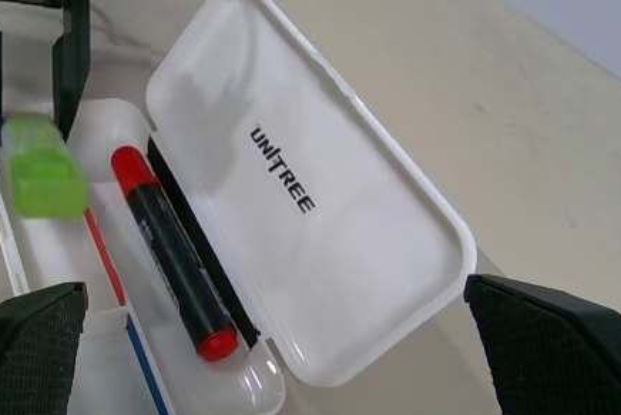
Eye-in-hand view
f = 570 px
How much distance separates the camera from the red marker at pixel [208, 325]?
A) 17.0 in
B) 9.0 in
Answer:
B
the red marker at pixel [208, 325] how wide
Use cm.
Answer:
1.7 cm
